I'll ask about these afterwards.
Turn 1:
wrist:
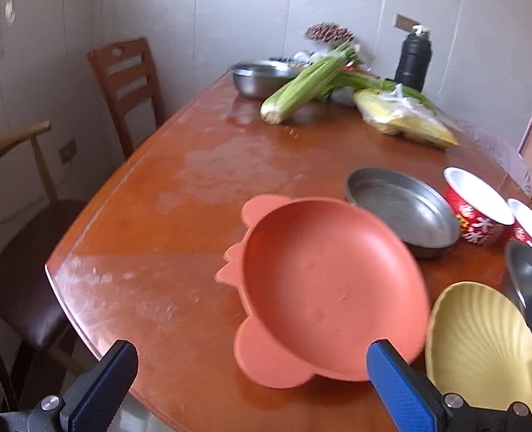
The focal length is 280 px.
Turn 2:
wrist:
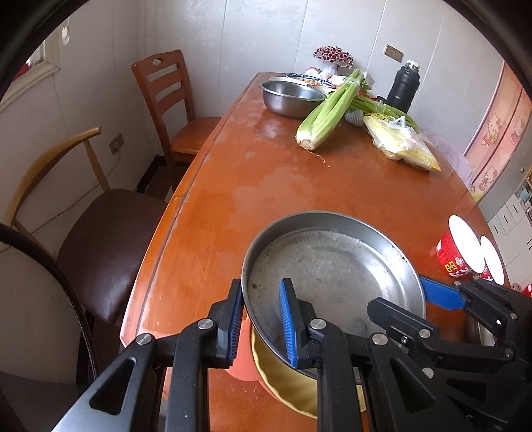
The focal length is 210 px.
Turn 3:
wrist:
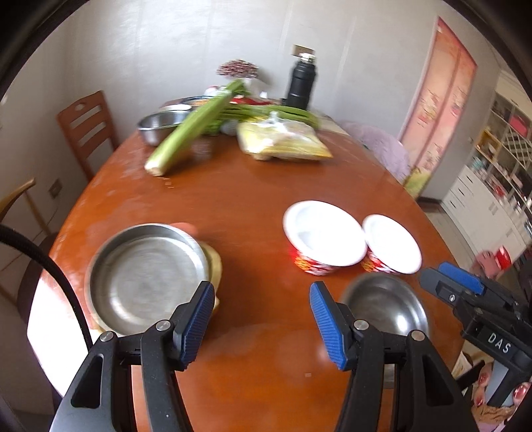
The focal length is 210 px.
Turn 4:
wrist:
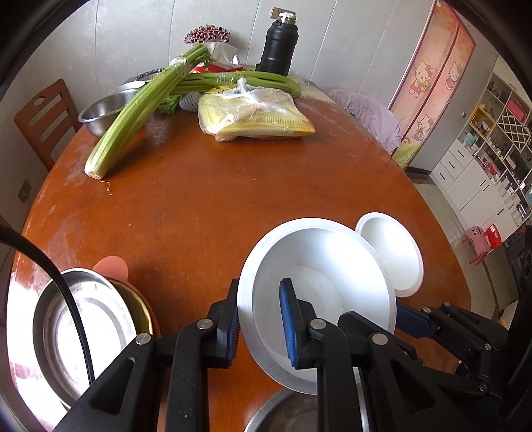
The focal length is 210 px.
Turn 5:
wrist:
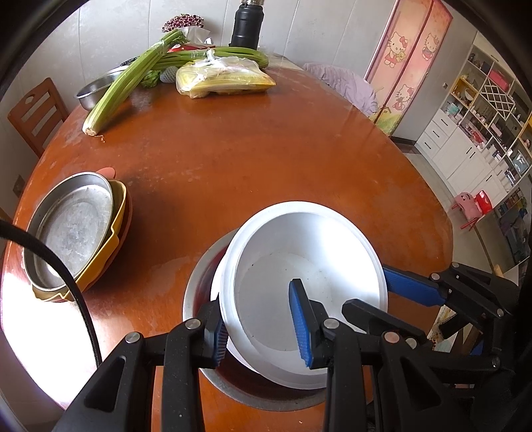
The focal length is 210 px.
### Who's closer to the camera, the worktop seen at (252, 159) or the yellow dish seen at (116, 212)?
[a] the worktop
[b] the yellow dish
[b]

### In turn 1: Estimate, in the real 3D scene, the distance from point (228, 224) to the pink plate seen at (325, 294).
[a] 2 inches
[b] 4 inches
[b]

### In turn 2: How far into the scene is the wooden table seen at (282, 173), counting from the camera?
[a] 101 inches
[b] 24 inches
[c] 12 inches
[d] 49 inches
[c]

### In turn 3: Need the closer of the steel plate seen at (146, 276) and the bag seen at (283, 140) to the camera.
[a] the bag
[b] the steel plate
[b]

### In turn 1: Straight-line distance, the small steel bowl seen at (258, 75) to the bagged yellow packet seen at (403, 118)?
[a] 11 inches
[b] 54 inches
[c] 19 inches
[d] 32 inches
[a]

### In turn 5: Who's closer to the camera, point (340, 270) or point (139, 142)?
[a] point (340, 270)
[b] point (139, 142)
[a]

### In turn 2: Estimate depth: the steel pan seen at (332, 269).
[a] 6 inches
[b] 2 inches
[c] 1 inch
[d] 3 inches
[a]

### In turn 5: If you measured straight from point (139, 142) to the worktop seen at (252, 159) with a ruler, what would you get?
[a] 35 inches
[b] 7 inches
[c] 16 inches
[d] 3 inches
[b]

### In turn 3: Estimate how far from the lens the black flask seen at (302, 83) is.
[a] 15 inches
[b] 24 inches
[b]

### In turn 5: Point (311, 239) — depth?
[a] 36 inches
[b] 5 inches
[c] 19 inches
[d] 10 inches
[b]

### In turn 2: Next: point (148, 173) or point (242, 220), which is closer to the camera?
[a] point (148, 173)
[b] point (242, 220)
[b]

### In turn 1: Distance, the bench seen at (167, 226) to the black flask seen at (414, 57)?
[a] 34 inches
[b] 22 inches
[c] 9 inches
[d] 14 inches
[a]

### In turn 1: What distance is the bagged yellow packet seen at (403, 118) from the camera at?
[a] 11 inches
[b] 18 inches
[b]

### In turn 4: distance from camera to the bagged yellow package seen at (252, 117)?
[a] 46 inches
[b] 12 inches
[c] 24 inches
[b]

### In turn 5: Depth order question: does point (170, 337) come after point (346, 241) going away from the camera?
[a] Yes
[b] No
[b]

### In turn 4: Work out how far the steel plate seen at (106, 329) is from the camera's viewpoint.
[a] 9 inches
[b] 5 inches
[b]

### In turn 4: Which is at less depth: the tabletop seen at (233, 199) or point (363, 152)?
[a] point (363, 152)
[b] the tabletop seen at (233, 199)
[b]

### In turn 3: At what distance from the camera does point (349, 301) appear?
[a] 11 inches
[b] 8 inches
[b]

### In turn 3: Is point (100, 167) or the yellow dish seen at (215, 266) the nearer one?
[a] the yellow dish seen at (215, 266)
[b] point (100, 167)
[a]

